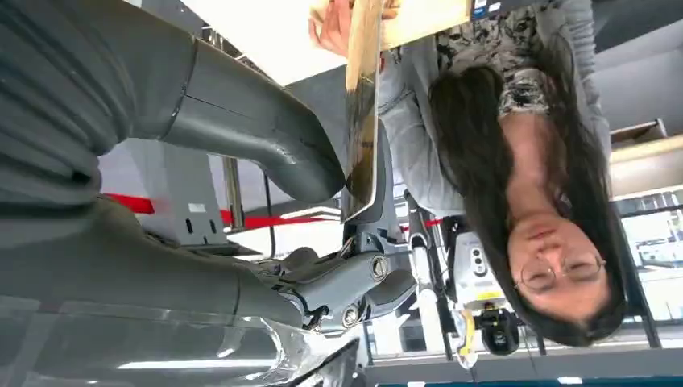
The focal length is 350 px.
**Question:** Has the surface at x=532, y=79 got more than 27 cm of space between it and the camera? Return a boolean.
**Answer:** true

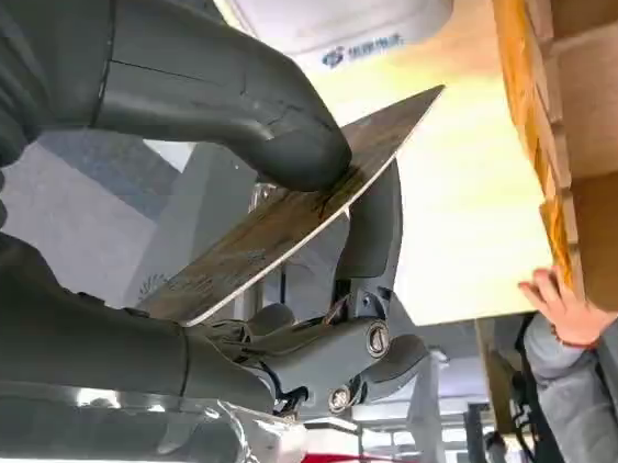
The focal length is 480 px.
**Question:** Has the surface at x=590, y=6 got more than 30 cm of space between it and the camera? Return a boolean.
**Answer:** false

